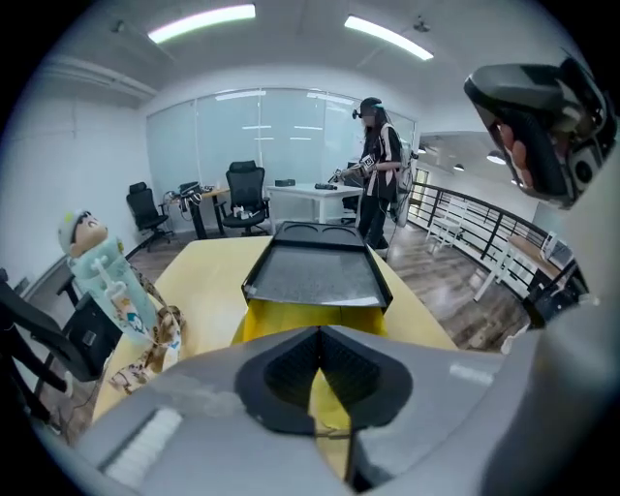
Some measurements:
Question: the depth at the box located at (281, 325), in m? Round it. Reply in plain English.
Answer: The distance between the camera and the box located at (281, 325) comes out to 0.22 m.

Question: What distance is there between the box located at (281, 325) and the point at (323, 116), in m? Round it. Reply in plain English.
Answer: The distance from the box located at (281, 325) to the point at (323, 116) is 2.84 m.

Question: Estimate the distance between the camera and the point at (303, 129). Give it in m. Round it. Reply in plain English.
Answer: The point at (303, 129) sits 1.92 m from the camera.

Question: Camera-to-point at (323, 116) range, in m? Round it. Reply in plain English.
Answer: Seen from the camera, the point at (323, 116) lies at a depth of 1.85 m.

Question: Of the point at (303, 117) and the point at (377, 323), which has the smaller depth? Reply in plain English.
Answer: Out of the point at (303, 117) and the point at (377, 323), closest to the camera is the point at (377, 323).

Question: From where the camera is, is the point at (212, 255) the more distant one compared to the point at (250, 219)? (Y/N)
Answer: N

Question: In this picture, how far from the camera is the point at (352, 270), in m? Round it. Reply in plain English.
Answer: Relative to the camera, the point at (352, 270) sits at a depth of 0.24 m.

